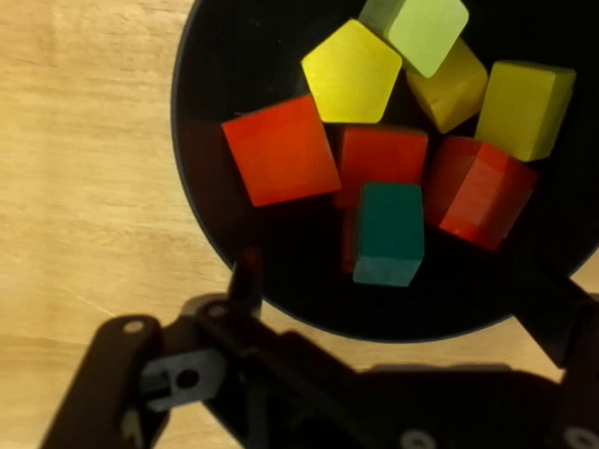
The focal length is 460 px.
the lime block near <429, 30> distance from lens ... 173 mm
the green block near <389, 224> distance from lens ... 178 mm
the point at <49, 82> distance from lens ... 228 mm
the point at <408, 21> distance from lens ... 171 mm
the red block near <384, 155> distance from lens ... 196 mm
